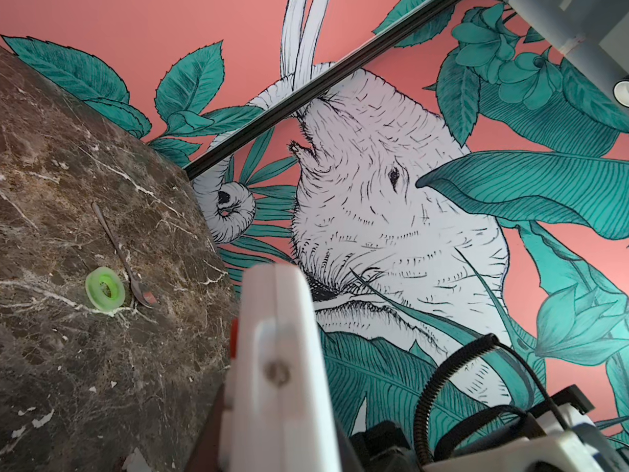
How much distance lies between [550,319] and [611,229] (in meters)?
0.21

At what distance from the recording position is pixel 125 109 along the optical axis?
26.23 inches

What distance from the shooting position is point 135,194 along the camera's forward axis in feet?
1.90

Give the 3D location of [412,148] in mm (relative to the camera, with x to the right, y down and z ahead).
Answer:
(240, -211, 893)

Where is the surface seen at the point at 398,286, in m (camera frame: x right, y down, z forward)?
(0.187, 0.105, 0.851)

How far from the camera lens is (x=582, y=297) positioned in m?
0.79

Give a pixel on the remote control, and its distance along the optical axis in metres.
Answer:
(277,385), 0.057 metres

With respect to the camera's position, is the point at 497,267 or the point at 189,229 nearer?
the point at 189,229

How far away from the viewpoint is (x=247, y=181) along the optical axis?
955 mm

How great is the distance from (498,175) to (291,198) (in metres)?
0.49

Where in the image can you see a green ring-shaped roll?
[106, 289]

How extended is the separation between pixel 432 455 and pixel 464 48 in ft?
3.07

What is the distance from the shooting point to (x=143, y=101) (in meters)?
0.68

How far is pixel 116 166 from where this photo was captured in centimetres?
56.3

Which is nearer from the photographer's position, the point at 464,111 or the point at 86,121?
the point at 86,121

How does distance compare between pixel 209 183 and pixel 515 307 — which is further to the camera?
pixel 209 183

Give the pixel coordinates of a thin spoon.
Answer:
(119, 252)

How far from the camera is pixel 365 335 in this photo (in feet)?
2.78

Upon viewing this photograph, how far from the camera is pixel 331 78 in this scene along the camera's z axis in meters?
0.94

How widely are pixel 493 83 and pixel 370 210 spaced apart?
413mm
